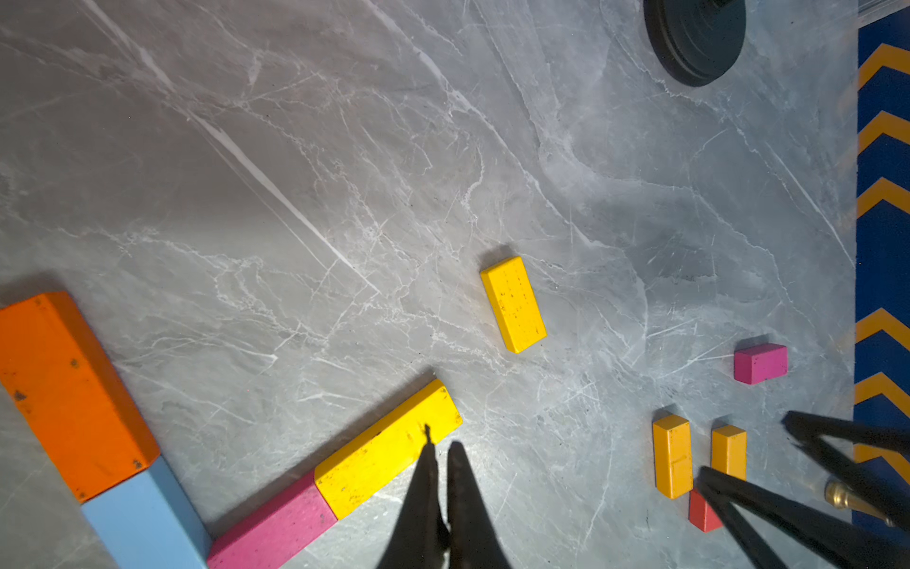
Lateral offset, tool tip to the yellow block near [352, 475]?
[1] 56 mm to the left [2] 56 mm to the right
1
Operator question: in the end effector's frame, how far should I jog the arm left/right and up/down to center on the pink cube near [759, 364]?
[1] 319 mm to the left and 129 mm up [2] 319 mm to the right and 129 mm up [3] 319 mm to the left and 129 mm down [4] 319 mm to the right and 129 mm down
4
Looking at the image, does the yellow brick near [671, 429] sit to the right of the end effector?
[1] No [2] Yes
2
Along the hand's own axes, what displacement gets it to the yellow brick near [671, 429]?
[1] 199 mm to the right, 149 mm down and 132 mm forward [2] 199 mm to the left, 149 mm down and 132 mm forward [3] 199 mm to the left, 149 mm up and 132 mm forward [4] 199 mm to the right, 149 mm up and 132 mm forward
1
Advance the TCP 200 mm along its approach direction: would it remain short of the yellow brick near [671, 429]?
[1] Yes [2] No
2
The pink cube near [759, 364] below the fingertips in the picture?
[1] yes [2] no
2
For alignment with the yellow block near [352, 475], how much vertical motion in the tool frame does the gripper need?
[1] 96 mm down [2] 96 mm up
1
